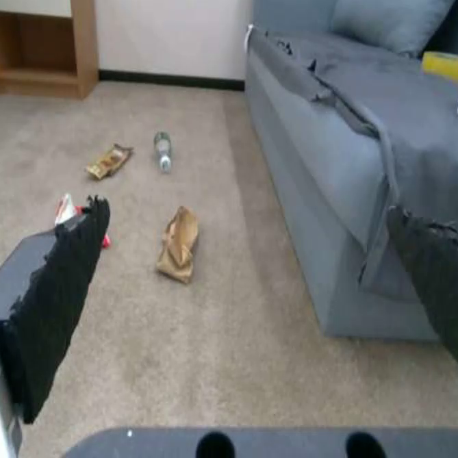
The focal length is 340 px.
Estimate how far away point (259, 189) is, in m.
1.069
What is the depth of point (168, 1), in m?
1.763
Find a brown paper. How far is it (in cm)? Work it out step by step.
Pixel: (179, 245)
Edge pixels: (172, 278), (187, 208)
Size in the image = √((187 − 172)² + (278 − 208)²) = 72 px
Real size ≈ 16.1 cm
Distance from the camera = focal length × real size ÷ size in the image = 340 × 16.1 ÷ 72 = 76.0 cm
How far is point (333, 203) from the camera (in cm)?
56.9
